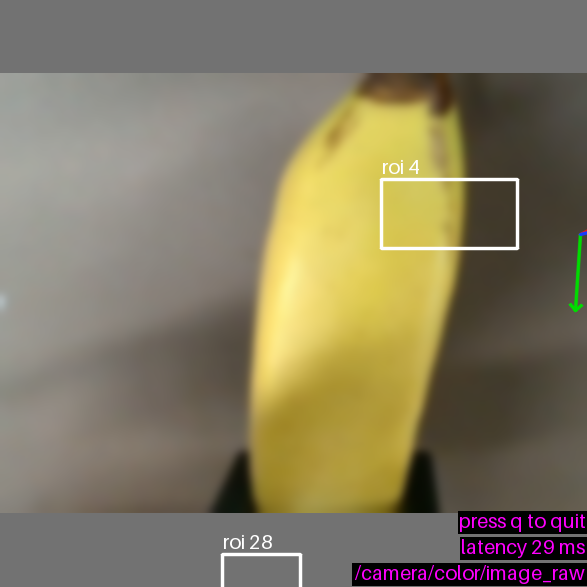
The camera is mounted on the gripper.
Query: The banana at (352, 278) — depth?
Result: The range from the camera to the banana at (352, 278) is 4.4 in.
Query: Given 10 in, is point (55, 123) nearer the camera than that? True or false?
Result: True
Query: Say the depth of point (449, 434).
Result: The z-distance from the camera to point (449, 434) is 7.6 in.
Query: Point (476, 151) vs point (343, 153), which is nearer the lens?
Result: In the depth comparison of point (476, 151) and point (343, 153), the closer one is point (343, 153).
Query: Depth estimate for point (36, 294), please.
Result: Point (36, 294) has a depth from the camera of 7.4 in.
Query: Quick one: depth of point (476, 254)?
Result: Point (476, 254) lies at roughly 6.5 in from the camera.
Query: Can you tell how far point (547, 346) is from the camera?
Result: Seen from the camera, point (547, 346) lies at a depth of 6.9 in.
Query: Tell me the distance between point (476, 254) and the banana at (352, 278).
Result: Point (476, 254) and the banana at (352, 278) sit about 2.5 in from each other.
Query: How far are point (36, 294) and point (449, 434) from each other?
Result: Point (36, 294) and point (449, 434) are 4.6 in apart.
